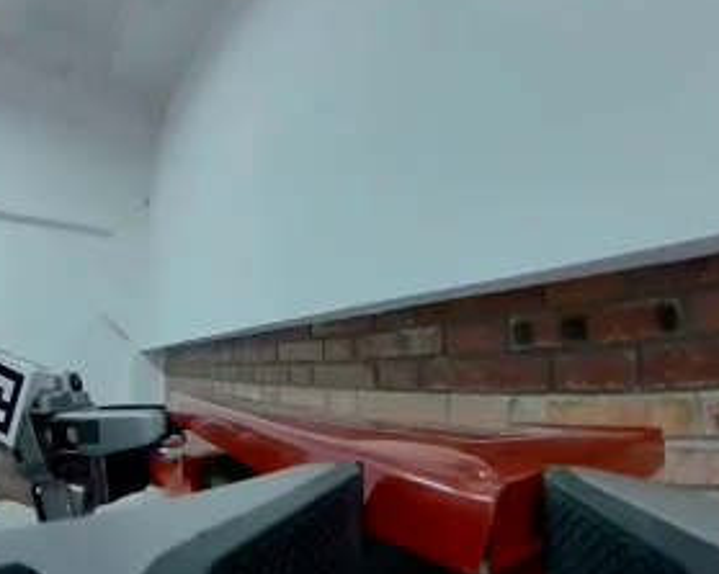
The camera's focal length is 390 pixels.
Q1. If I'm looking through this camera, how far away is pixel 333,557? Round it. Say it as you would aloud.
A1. Nine centimetres

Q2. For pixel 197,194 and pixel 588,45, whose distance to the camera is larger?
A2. Pixel 197,194

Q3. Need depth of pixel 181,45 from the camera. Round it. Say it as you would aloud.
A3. Two hundred six centimetres

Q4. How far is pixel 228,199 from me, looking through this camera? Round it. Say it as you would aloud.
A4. One hundred fifteen centimetres

